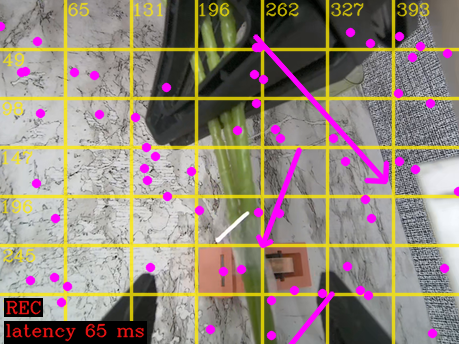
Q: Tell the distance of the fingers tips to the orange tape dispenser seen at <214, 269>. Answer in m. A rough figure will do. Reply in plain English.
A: Right now, the orange tape dispenser seen at <214, 269> is 0.19 metres from the gripper tips.
